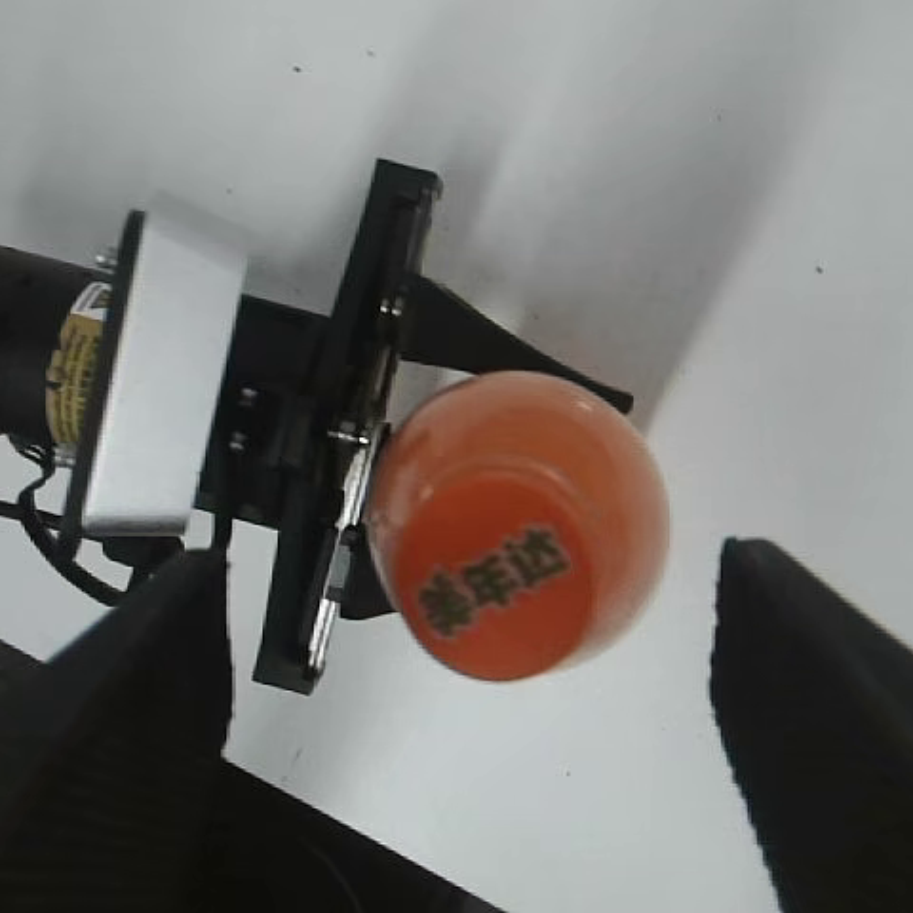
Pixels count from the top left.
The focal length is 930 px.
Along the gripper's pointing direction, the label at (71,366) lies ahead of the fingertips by 14.8 centimetres.
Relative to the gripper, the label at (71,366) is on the left.
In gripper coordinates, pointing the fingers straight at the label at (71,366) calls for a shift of 11.0 centimetres left and 2.1 centimetres down.
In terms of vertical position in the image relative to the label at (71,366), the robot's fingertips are further down.
